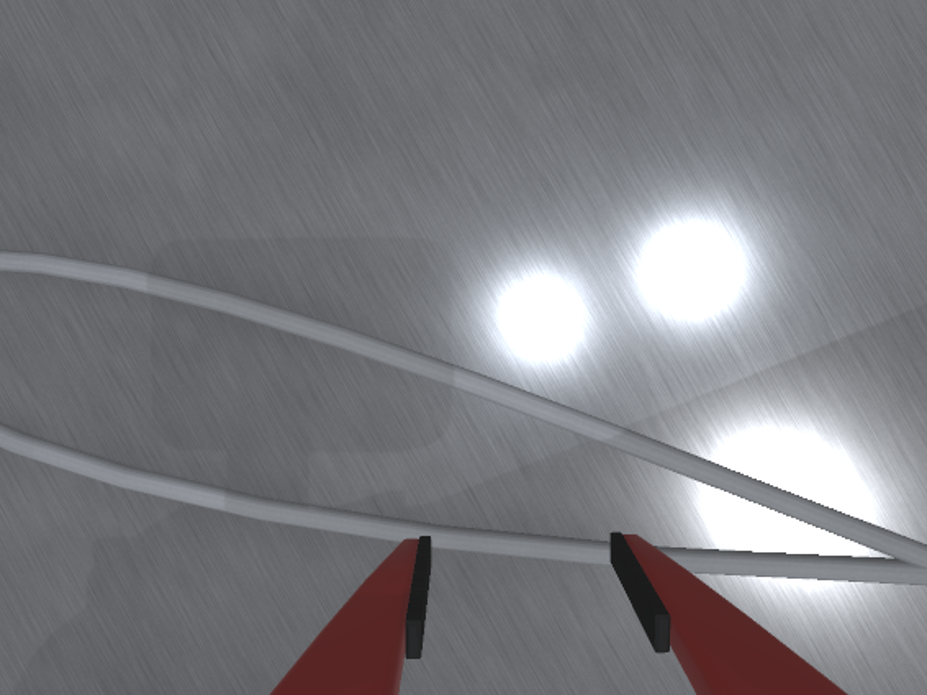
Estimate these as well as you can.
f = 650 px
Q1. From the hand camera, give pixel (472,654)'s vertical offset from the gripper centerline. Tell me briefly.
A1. About 0.049 m down.

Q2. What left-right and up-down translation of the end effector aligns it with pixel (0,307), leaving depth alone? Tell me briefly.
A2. Slide 0.139 m left and 0.041 m up.

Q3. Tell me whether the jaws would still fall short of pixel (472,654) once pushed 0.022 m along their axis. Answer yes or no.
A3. Yes

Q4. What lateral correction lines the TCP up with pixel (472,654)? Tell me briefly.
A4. Roughly 0.009 m left for pixel (472,654).

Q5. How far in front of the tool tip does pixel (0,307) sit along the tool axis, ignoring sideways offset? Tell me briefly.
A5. 0.067 m in the pointing direction.

